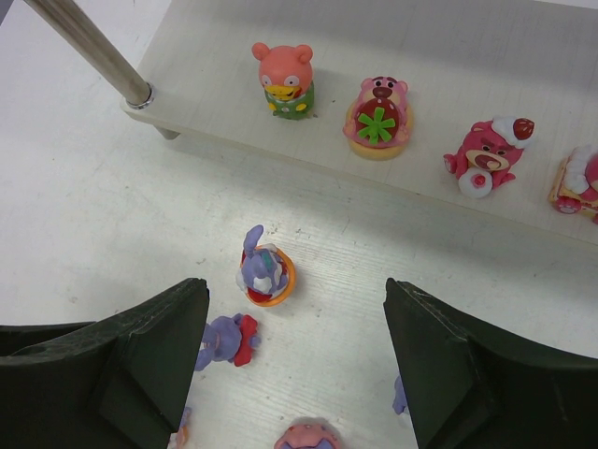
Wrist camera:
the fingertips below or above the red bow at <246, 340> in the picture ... above
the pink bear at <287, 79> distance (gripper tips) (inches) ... 6.6
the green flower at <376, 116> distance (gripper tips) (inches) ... 5.6
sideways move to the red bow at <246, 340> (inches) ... 1.6 left
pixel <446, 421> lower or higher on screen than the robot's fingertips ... lower
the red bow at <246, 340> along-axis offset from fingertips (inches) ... 1.8
